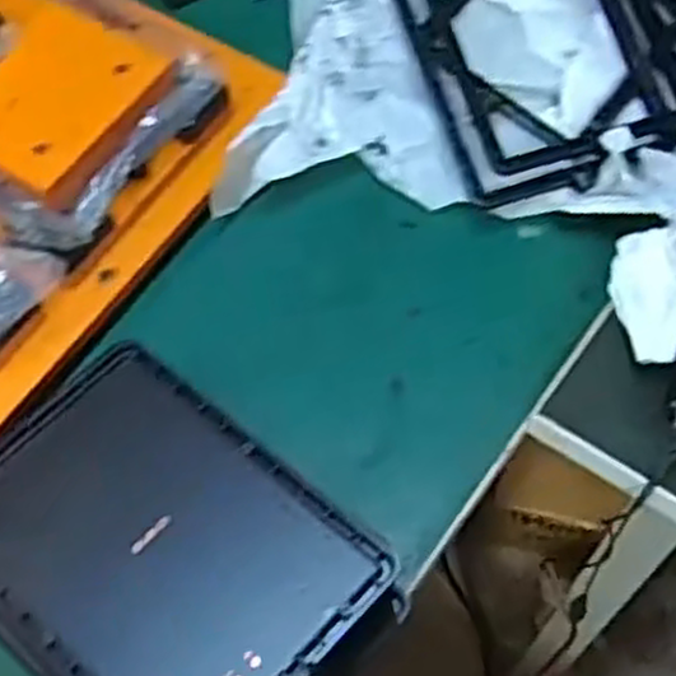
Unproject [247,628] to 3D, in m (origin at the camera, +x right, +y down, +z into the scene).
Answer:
(-0.034, 0.111, 0.370)

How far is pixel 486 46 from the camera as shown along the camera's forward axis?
597 millimetres

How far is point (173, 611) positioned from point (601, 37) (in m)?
0.401

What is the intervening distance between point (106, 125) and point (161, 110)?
0.030 m

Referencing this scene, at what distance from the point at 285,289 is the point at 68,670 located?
24.4 cm

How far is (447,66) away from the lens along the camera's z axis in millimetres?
558

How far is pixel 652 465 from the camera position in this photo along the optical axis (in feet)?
1.511

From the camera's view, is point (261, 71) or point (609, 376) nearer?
point (609, 376)

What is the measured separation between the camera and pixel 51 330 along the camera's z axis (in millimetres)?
493

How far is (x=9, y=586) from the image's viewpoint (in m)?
0.382

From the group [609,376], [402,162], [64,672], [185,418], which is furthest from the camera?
[402,162]

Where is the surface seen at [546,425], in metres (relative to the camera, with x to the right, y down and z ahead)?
(0.101, 0.043, 0.479)

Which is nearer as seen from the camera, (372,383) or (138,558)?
(138,558)

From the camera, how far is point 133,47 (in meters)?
0.530

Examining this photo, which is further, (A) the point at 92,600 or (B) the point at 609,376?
(B) the point at 609,376

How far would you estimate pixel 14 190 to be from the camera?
0.484m

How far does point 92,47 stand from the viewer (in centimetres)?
52.8

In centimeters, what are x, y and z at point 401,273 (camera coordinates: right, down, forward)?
(3.4, -3.5, 54.0)

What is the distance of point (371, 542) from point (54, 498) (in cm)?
13.1

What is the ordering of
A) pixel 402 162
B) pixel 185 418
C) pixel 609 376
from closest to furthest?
1. pixel 185 418
2. pixel 609 376
3. pixel 402 162

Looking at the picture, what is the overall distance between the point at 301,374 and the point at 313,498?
124 mm

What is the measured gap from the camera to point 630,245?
0.515 metres

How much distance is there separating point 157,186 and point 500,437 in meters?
0.221
